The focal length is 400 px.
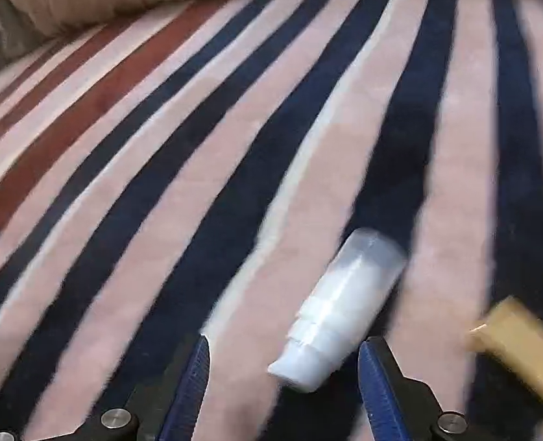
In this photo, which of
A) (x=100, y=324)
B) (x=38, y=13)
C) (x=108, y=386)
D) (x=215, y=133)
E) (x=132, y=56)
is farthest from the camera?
(x=38, y=13)

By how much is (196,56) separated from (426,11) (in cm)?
22.8

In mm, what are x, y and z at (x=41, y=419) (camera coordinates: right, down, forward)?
(-111, 93, 150)

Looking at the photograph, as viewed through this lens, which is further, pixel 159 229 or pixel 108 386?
pixel 159 229

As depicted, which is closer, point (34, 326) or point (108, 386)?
point (108, 386)

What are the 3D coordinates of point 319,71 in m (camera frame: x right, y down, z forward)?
(0.035, -0.111, 0.283)

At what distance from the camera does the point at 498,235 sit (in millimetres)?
157

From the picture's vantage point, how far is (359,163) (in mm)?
206

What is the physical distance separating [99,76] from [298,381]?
0.404 meters

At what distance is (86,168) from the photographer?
0.906 ft

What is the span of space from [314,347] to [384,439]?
53 millimetres

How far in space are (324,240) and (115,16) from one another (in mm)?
565

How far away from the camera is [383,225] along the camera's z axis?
0.581 ft

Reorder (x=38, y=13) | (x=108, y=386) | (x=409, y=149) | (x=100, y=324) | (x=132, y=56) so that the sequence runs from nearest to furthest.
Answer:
(x=108, y=386) < (x=100, y=324) < (x=409, y=149) < (x=132, y=56) < (x=38, y=13)

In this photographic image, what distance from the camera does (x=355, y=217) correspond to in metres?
0.183

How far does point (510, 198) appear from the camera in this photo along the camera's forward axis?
16.7 centimetres

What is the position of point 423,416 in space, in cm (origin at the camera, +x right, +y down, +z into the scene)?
(3.3, 4.3, 7.6)

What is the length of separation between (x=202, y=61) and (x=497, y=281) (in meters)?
0.314

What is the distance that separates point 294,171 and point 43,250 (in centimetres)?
16.6

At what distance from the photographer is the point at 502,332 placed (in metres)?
0.117

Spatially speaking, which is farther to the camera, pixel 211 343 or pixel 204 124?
pixel 204 124

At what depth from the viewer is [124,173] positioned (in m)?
0.256

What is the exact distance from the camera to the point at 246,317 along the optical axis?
0.164 metres
